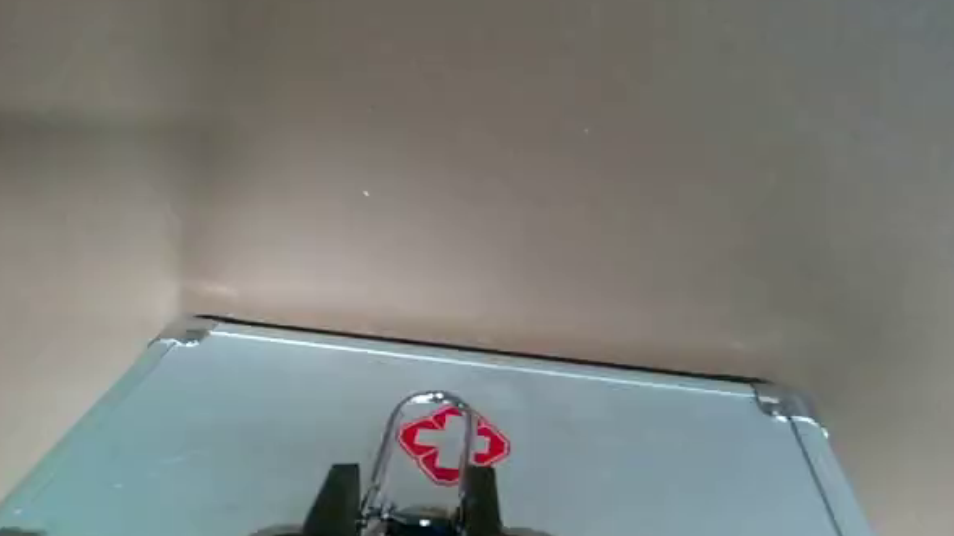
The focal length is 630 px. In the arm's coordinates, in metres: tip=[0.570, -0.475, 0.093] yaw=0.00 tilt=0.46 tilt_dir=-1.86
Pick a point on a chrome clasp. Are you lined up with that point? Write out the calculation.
Chrome clasp: pixel (412, 535)
Where the gripper would land: (414, 499)
Error right in the image ~ 0.002 m
Error up in the image ~ 0.002 m
Image right, in the arm's axes = (cos(yaw), sin(yaw)) = (cos(0.00), sin(0.00)) = (1.000, 0.000)
Image up, in the arm's axes = (-sin(yaw), cos(yaw)) = (0.000, 1.000)
Move = error right * image right + error up * image up = 0.002 * (1.000, 0.000) + 0.002 * (0.000, 1.000) = (0.002, 0.002) m
Goal = tip + move = (0.570, -0.475) + (0.002, 0.002) = (0.572, -0.473) m
Distance to move = sqrt(0.002**2 + 0.002**2) = 0.003 m
Lined up (within 0.02 m)? 0.003 < 0.02, so yes
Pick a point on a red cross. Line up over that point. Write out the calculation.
Red cross: pixel (455, 447)
Where the gripper would land: (414, 499)
Error right in the image ~ 0.006 m
Error up in the image ~ -0.016 m, ignoring height (the point only appears above the landing spot because of the viewpoint)
Image right, in the arm's axes = (cos(yaw), sin(yaw)) = (cos(0.00), sin(0.00)) = (1.000, 0.000)
Image up, in the arm's axes = (-sin(yaw), cos(yaw)) = (0.000, 1.000)
Move = error right * image right + error up * image up = 0.006 * (1.000, 0.000) + (-0.016) * (0.000, 1.000) = (0.006, -0.016) m
Goal = tip + move = (0.570, -0.475) + (0.006, -0.016) = (0.576, -0.491) m
Distance to move = sqrt(0.006**2 + (-0.016)**2) = 0.017 m
Lined up to begin with (within 0.02 m)? 0.017 < 0.02, so yes
